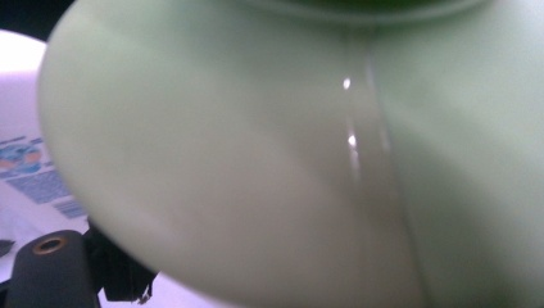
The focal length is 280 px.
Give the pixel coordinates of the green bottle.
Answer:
[307, 161]

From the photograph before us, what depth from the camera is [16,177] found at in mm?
201

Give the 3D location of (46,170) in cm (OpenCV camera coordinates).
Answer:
(-16.2, 1.2, 19.9)

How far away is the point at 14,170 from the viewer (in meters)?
0.196

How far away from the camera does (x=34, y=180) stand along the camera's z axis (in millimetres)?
206

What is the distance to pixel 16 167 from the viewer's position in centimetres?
19.5

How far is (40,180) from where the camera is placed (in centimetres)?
20.6

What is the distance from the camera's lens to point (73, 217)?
24.8cm

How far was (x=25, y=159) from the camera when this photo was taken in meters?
0.191

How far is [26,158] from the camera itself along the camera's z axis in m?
0.191
